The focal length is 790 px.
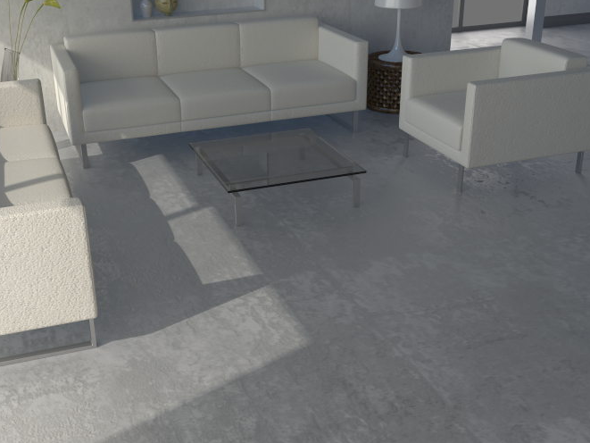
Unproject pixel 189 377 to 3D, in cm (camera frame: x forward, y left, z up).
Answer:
(272, 36, -54)

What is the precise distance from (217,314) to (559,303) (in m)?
1.35

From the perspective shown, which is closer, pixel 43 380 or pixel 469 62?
pixel 43 380

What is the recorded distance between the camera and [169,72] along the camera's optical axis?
5.17m

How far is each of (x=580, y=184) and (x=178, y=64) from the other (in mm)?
2583

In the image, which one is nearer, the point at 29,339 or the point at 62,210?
the point at 62,210

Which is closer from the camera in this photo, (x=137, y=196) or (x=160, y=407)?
(x=160, y=407)

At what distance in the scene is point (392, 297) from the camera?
323 centimetres

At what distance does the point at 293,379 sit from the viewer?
8.91 ft

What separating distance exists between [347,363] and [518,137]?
191 cm

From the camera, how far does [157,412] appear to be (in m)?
2.54

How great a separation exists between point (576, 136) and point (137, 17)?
2.91 m

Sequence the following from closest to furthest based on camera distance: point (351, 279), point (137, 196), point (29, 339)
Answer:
point (29, 339) < point (351, 279) < point (137, 196)

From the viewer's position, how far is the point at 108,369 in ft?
9.06

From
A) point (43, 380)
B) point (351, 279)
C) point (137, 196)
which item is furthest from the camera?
point (137, 196)

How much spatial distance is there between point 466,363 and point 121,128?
2611 millimetres

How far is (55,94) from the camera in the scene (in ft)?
17.0

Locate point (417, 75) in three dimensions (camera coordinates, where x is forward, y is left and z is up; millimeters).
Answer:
(4560, -696, 834)

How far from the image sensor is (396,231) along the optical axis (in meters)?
3.80

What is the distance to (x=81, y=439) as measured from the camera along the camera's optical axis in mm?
2418

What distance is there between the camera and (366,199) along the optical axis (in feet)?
13.7

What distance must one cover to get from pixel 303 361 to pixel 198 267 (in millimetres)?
848

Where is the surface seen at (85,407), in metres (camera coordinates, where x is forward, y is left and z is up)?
(2.56, 0.69, -0.61)
